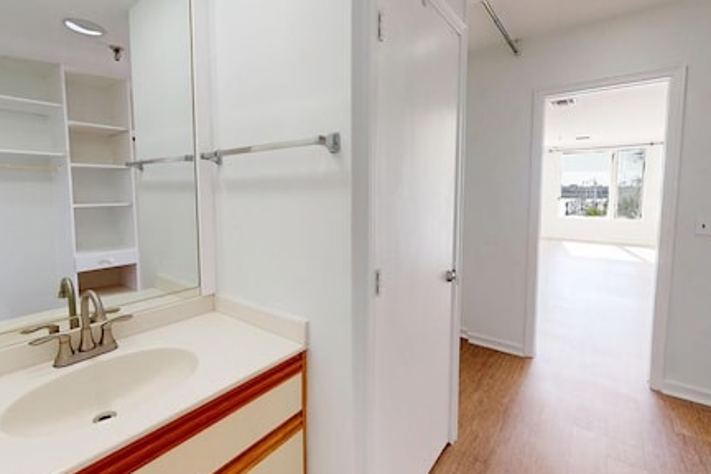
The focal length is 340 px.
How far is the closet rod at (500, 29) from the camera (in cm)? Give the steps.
Opposite edges: (482, 0), (519, 54)
Real size ≈ 45.1 cm
Apparent size = √((519 - 482)² + (54 - 0)²) = 65 px
Depth = focal length × real size / apparent size = 340 × 45.1 / 65 = 235.9 cm
